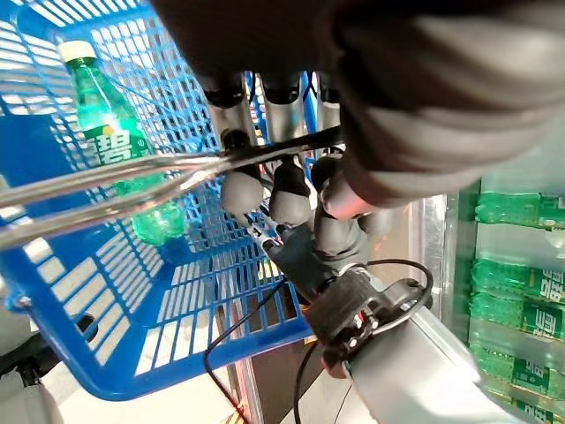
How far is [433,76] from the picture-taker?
0.162 ft

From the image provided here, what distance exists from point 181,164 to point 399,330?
15.4 centimetres

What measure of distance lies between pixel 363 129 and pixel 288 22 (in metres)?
0.03

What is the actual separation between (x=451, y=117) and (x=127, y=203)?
0.408ft

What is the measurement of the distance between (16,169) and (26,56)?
0.12 m

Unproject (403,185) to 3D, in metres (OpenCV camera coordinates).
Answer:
(0.032, -0.012, 0.077)

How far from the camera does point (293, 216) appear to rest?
137 mm

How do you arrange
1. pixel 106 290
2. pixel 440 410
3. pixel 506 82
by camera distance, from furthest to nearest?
pixel 106 290 > pixel 440 410 > pixel 506 82

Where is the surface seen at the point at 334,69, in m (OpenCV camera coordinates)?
(0.011, -0.038, 0.066)

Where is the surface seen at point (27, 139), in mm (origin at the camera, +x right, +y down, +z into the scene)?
(-240, -82, 253)

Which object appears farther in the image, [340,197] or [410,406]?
[410,406]

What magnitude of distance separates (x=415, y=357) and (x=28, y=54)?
1.405 feet

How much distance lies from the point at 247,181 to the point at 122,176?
5.8 cm

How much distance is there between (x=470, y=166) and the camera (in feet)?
0.22

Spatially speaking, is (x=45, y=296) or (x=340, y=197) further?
(x=45, y=296)

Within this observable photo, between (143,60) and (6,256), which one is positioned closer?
(6,256)

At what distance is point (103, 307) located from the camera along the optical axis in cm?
29.3

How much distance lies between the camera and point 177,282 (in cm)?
41.8

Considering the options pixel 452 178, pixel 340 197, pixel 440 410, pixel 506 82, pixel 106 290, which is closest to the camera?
pixel 506 82

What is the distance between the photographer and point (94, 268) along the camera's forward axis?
29.3 centimetres

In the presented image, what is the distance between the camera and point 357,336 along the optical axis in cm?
17.6

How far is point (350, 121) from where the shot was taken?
0.07 m

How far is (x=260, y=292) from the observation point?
370 millimetres
